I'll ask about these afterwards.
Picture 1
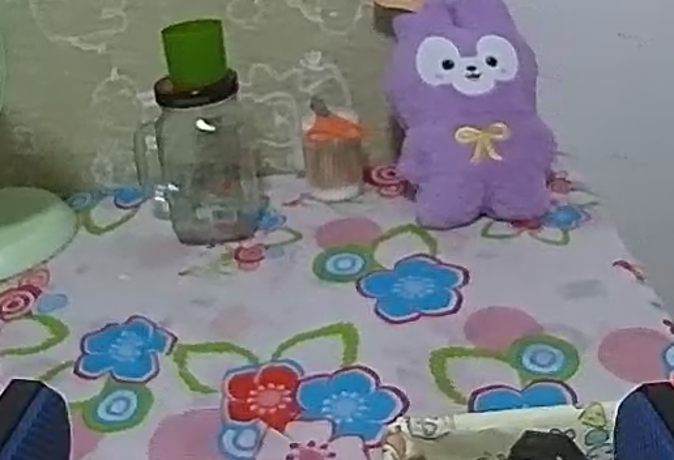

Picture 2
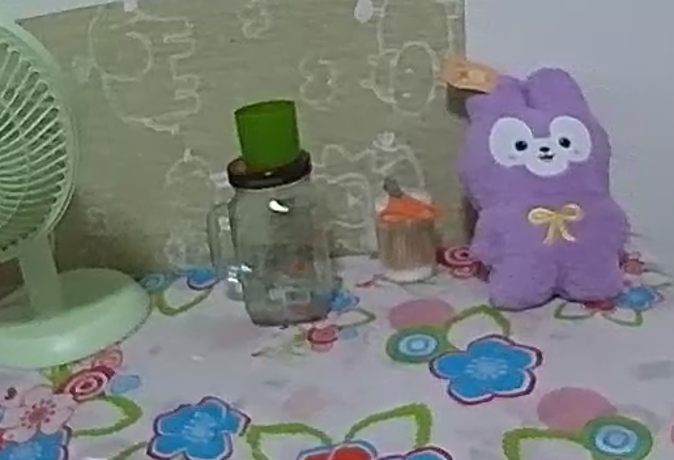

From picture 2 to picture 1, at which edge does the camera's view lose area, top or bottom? top
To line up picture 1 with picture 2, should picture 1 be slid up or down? down
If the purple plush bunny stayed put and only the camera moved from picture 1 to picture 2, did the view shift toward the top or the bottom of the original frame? the top
